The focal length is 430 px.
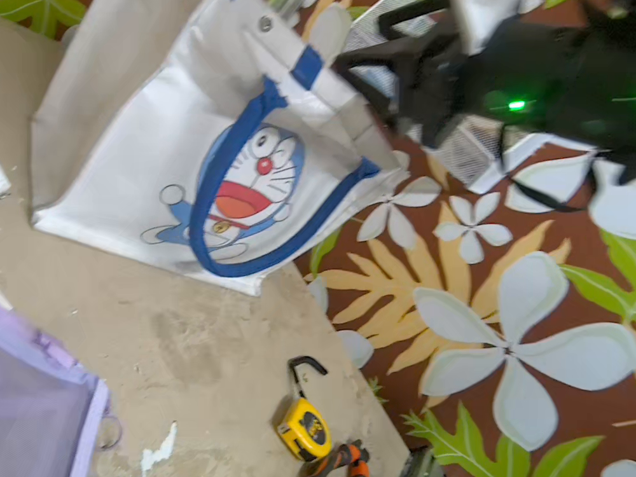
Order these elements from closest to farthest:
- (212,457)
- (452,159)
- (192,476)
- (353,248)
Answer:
(192,476)
(212,457)
(452,159)
(353,248)

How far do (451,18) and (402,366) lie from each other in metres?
0.559

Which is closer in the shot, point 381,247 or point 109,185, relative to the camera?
point 109,185

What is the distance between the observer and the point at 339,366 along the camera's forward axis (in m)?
0.656

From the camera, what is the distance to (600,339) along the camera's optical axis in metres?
0.662

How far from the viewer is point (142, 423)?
308mm

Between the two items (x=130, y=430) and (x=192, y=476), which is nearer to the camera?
(x=130, y=430)

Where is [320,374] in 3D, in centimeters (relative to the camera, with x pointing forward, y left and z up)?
(59.1, 0.0, -17.5)

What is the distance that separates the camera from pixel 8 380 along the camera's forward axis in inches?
9.31

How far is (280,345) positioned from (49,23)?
1.694ft

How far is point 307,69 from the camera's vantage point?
51.7 centimetres

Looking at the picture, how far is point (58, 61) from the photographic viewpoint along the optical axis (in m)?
0.514

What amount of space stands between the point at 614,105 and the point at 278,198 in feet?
0.851

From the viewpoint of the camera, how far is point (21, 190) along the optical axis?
1.114ft

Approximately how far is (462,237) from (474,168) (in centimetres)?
16.3

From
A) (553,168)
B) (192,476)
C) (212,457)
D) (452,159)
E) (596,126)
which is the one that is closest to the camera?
(596,126)

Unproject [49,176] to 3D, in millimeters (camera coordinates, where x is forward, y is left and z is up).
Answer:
(353, 246, 55)

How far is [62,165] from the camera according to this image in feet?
1.165

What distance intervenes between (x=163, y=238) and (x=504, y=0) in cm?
31.7

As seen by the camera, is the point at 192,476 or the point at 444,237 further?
the point at 444,237

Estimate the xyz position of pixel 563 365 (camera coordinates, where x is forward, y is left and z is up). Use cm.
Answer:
(67.6, -32.6, -16.7)

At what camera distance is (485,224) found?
0.712 meters

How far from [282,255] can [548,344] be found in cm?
43.5
